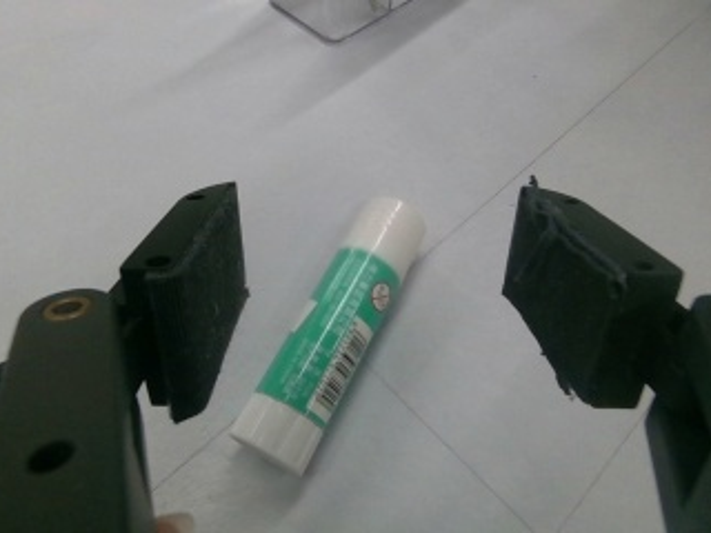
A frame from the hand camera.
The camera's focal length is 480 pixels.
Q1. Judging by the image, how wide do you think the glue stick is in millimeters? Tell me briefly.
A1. I'd say 23 millimetres.

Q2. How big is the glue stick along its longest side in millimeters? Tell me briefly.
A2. around 95 millimetres

